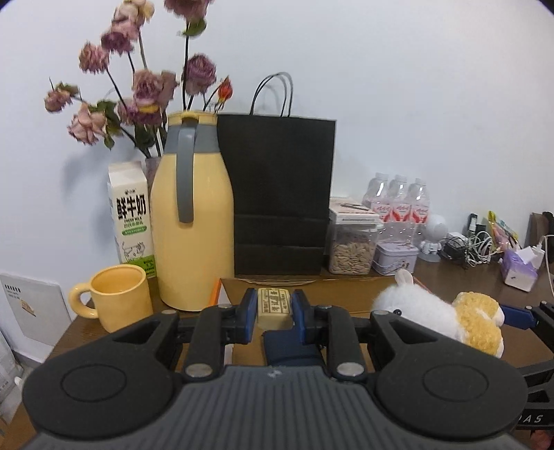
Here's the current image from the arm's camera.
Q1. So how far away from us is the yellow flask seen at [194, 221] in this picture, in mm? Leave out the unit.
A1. 351

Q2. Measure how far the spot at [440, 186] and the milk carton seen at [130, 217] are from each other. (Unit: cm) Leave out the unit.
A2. 80.0

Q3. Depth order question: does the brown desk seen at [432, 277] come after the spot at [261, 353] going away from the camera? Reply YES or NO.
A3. YES

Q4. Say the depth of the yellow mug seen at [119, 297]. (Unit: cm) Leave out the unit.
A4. 29.6

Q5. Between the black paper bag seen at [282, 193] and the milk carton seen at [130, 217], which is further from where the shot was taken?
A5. black paper bag

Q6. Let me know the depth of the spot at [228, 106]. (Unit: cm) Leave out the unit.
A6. 53.8

